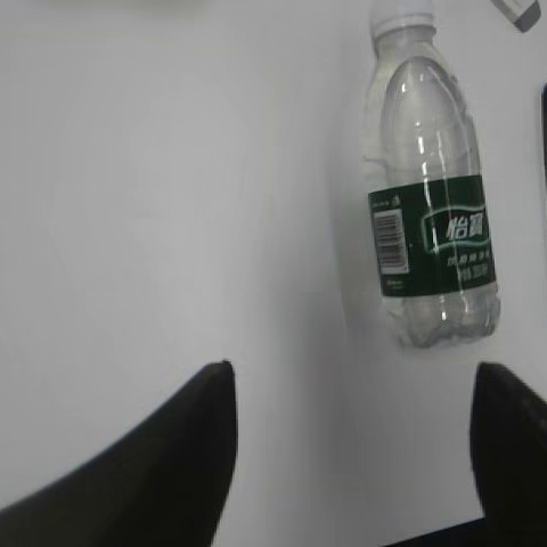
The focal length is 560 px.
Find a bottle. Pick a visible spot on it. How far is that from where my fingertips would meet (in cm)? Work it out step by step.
Where the fingertips would meet: pixel (351, 401), depth ≈ 12.0 cm
Bottle: pixel (423, 179), depth ≈ 26.2 cm
Forward = object depth - fingertip depth = 26.2 - 12.0 = 14.2 cm
Right of the fingertips ≈ 3.6 cm
Down from the fingertips ≈ -6.6 cm
Straight-line distance = sqrt(forward^2 + right^2 + down^2) = sqrt(14.2^2 + 3.6^2 + (-6.6)^2) = 16.1 cm
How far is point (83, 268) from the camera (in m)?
0.299
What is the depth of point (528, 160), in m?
0.323
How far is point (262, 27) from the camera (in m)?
0.306
